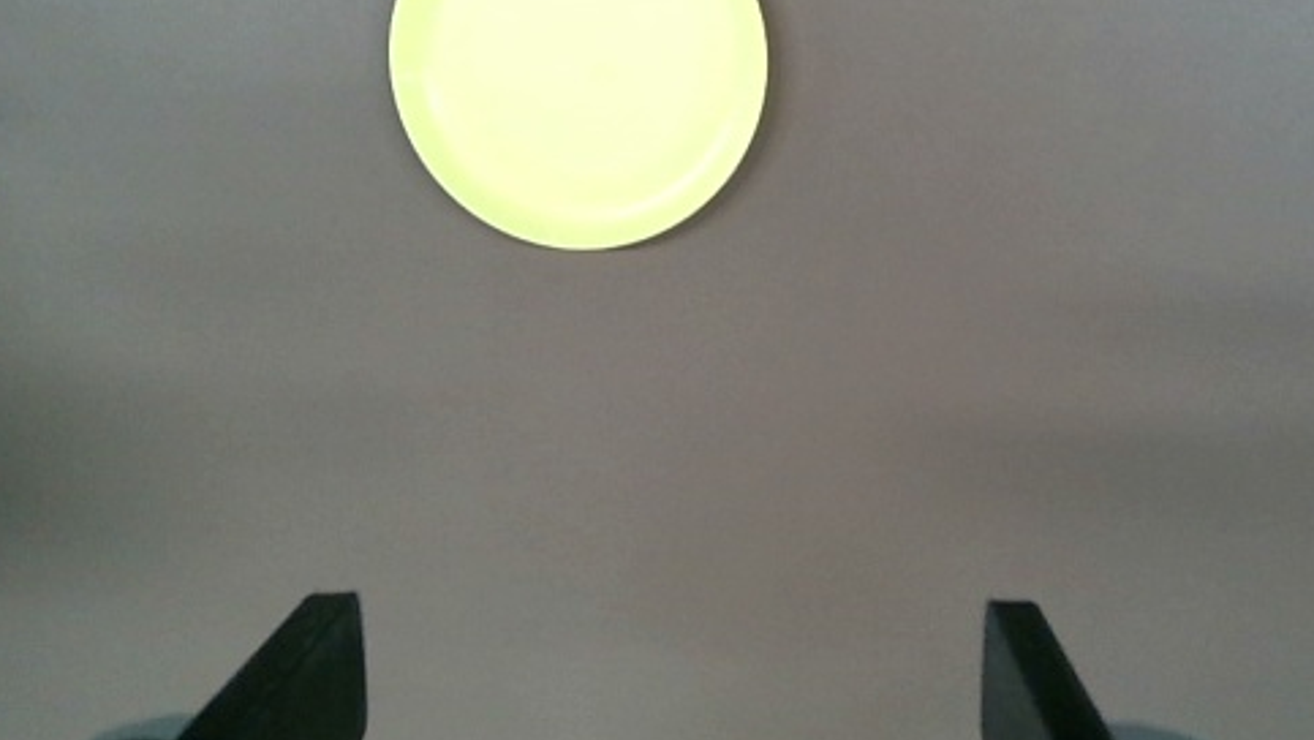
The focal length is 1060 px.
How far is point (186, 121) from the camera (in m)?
0.54
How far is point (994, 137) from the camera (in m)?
0.53
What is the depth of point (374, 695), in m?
0.60
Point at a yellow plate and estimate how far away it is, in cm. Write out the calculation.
Pixel: (575, 20)
Edge pixels: (390, 57), (765, 57)
Apparent size = 765 - 390 = 375 px
Physical size ≈ 18.5 cm
Depth = focal length * physical size / apparent size = 1060 * 18.5 / 375 = 52.3 cm
